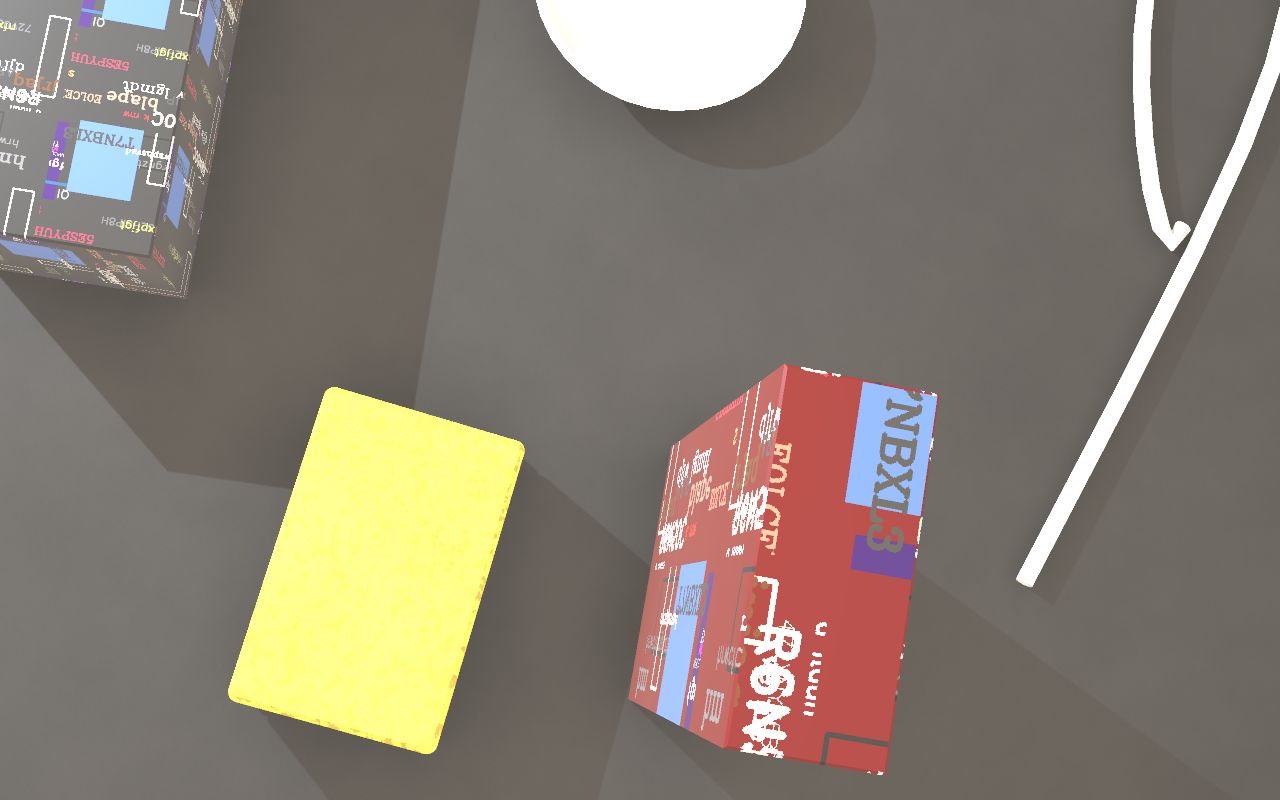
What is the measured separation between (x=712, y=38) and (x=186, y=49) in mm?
203

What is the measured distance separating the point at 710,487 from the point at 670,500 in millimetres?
84

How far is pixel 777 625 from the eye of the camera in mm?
349

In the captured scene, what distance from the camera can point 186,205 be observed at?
1.668 ft

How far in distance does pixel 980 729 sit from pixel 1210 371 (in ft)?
0.569

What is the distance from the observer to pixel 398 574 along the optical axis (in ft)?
1.614

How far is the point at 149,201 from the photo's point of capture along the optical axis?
0.471 metres

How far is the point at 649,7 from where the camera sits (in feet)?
1.860

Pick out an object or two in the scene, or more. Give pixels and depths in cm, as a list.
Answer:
- sponge (377, 572): 49.1 cm

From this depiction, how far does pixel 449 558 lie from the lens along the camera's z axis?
49.5cm

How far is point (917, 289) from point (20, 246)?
0.329 metres

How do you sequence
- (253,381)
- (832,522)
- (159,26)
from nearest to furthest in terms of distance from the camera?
1. (832,522)
2. (159,26)
3. (253,381)

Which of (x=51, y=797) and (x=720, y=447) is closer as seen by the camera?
(x=720, y=447)

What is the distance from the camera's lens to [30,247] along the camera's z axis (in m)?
0.478

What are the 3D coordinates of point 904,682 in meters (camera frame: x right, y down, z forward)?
(0.101, 0.107, 0.546)

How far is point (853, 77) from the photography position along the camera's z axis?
57.8 centimetres

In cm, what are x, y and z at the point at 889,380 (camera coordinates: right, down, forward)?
(9.8, -0.8, 56.2)

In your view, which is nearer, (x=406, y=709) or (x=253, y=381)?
(x=406, y=709)
